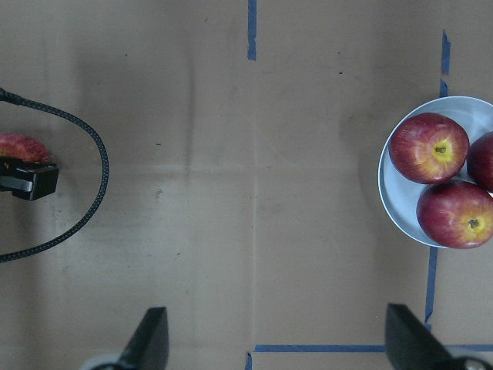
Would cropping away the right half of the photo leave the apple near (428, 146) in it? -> no
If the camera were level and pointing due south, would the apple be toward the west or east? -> west
